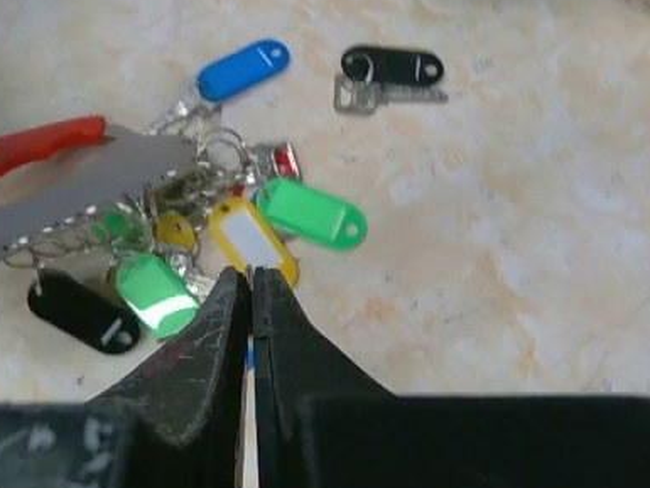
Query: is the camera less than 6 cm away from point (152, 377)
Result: No
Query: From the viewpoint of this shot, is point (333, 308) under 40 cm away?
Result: Yes
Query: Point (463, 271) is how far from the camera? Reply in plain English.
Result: The distance from the camera to point (463, 271) is 28.2 cm.
